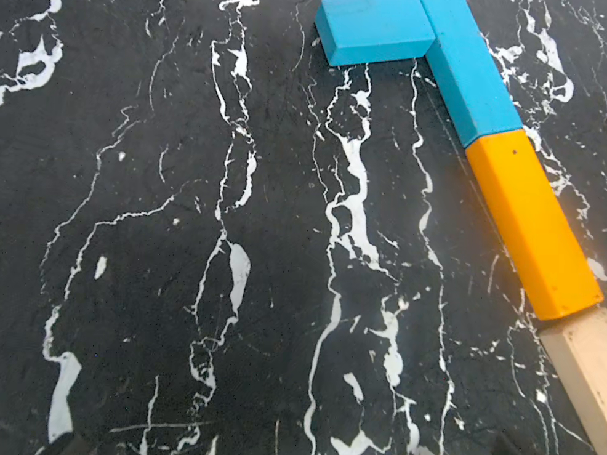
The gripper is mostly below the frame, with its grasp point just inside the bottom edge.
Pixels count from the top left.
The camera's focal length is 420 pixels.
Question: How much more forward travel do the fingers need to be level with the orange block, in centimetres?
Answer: The orange block is 10.1 cm ahead.

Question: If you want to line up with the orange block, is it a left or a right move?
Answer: Right!

